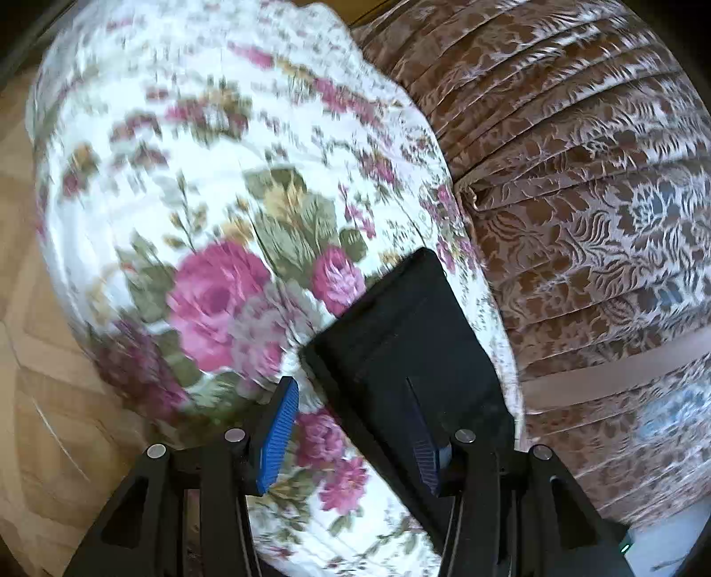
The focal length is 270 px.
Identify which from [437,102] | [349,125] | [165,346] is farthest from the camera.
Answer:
[437,102]

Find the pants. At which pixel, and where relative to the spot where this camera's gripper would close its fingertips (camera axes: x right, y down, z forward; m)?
(400,337), offset (0.037, -0.013, 0.067)

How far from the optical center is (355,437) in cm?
15.5

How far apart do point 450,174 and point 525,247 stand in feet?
0.739

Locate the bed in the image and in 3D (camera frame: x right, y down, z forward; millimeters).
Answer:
(200, 199), at (-75, -55, 114)

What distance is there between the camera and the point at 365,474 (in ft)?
0.509

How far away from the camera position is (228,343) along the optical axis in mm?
117

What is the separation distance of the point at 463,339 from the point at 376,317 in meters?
0.146

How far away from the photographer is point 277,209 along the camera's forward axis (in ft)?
0.510

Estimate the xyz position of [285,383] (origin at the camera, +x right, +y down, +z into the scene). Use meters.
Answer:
(-0.027, 0.032, 0.111)

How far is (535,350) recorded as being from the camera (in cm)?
56.2

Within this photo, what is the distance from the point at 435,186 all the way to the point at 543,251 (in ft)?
0.876

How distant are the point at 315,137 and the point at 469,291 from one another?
0.329 metres

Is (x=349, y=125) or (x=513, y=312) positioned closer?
(x=349, y=125)

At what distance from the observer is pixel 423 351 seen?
0.706 ft

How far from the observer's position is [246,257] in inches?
5.18

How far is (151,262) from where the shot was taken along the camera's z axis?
94 mm

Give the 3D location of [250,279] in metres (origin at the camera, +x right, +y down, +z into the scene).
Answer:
(-0.050, -0.015, 0.132)

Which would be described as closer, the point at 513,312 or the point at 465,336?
the point at 465,336
